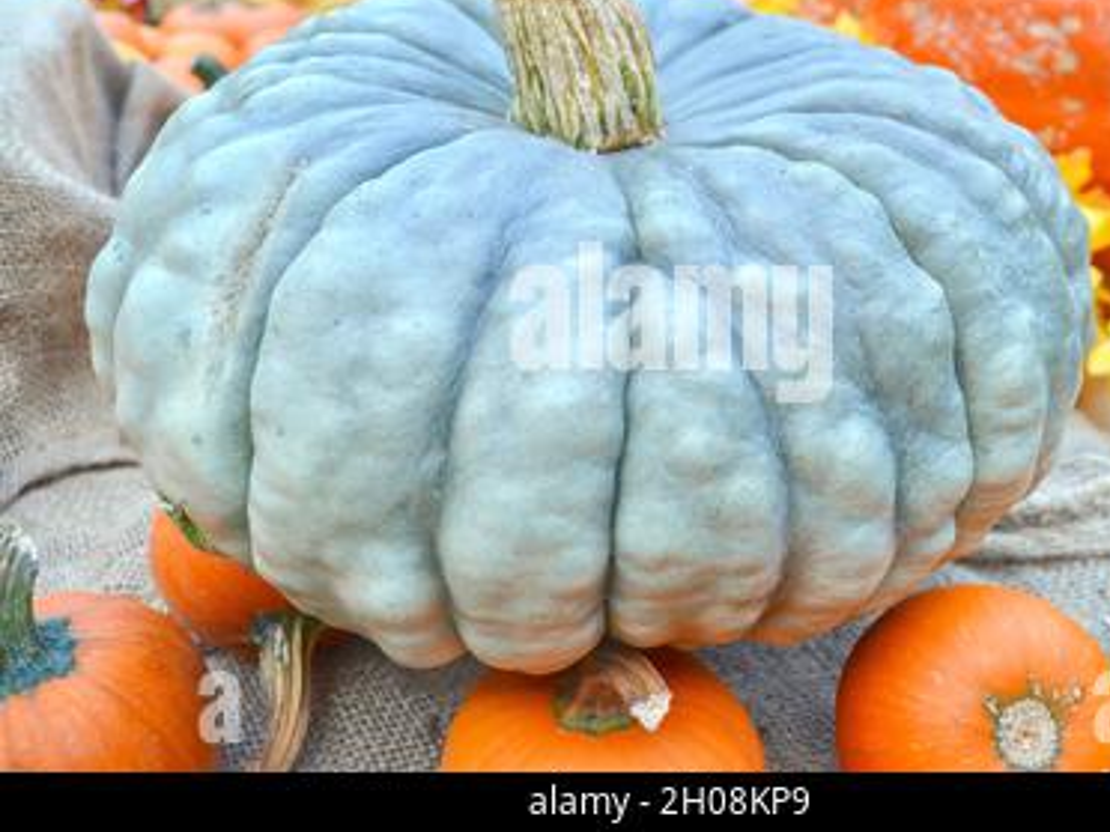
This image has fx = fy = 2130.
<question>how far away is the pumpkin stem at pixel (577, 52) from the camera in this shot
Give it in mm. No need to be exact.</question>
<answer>approximately 720 millimetres</answer>
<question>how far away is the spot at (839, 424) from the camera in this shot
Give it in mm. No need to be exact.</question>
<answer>approximately 660 millimetres</answer>
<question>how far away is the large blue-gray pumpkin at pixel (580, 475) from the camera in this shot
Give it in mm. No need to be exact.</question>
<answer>approximately 634 millimetres</answer>
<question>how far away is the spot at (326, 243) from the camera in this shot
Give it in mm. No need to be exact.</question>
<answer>approximately 653 millimetres</answer>
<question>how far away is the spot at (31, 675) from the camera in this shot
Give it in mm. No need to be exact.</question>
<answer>approximately 673 millimetres</answer>
